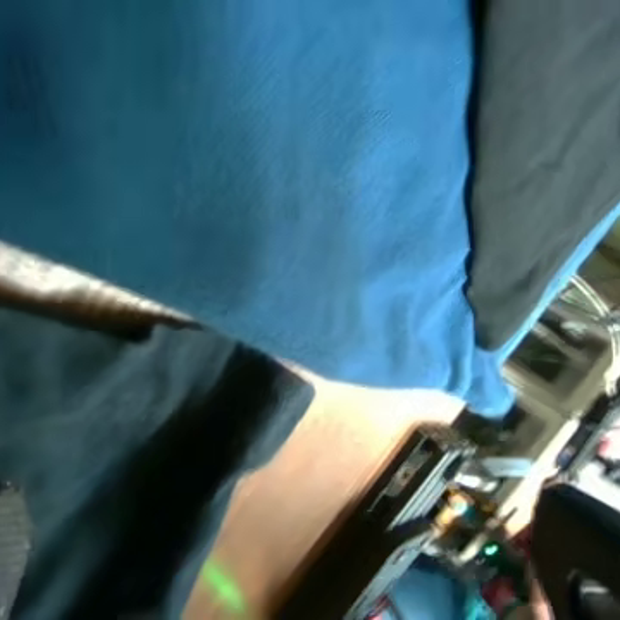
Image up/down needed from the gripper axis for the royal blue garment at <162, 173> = up
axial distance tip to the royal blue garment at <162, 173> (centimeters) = 1.3
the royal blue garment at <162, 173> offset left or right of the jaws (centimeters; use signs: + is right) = -1.7
